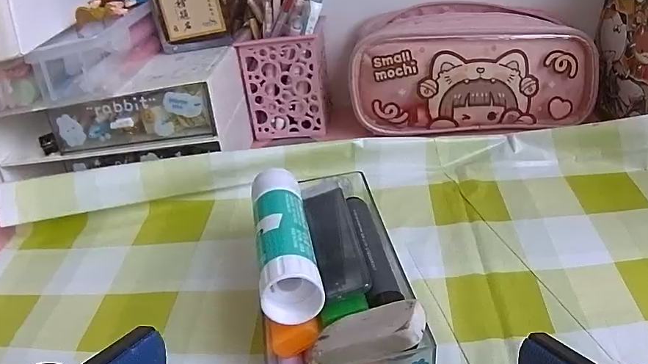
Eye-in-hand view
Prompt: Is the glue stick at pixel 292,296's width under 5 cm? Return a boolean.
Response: True

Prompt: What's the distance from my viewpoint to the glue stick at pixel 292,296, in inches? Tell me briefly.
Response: The glue stick at pixel 292,296 has a depth from the camera of 9.8 in.

